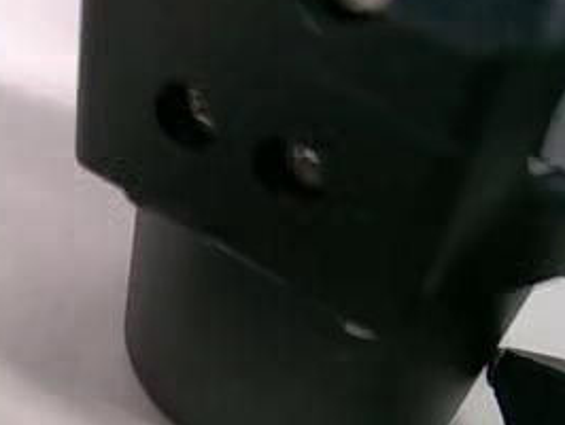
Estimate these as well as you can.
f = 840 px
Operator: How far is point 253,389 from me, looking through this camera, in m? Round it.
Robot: 0.09 m.
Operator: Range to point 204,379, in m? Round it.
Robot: 0.10 m.
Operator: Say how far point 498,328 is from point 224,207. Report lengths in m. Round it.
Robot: 0.04 m.
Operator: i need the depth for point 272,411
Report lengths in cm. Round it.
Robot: 9 cm.
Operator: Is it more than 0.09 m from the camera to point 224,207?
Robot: No.
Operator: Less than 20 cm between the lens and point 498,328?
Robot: Yes.
